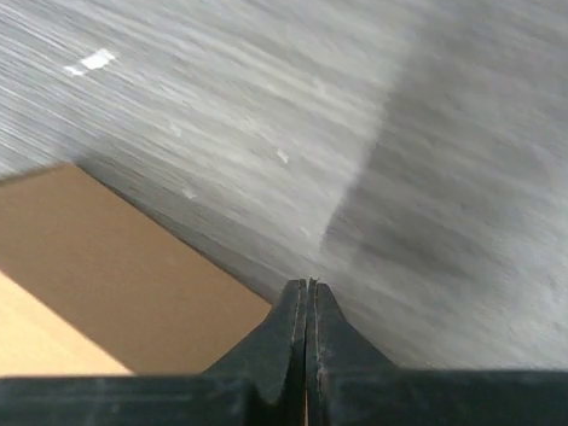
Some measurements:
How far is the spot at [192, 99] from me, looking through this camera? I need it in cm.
17.1
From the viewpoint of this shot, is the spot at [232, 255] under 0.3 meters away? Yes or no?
Yes.
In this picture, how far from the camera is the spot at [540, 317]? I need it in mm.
148
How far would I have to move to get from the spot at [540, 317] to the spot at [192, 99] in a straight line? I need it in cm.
13.9
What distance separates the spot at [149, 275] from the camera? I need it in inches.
6.5
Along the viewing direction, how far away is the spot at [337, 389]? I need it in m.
0.034
